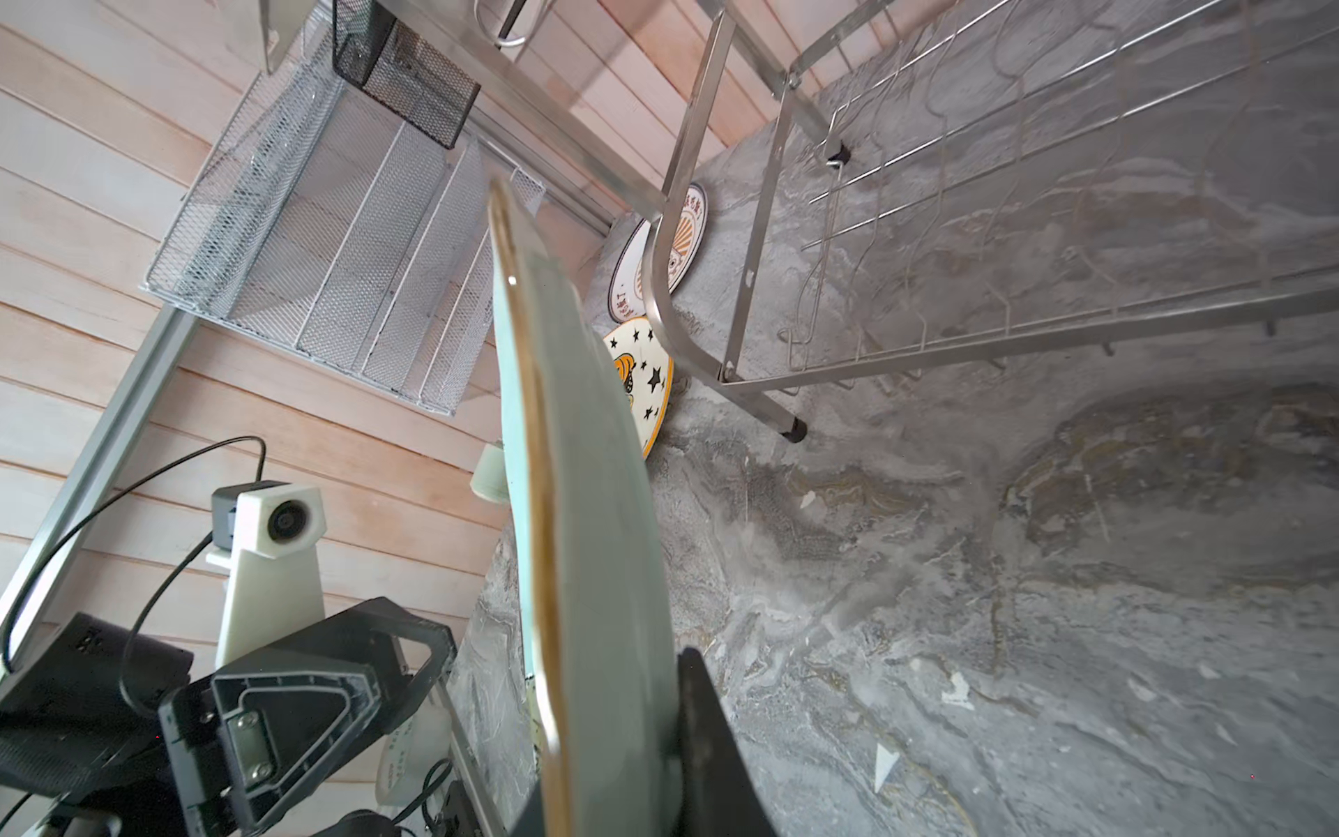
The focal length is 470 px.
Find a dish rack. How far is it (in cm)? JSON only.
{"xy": [290, 228], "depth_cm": 57.0}
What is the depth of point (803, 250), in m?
0.392
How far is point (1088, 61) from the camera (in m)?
0.263
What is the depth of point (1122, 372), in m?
0.205
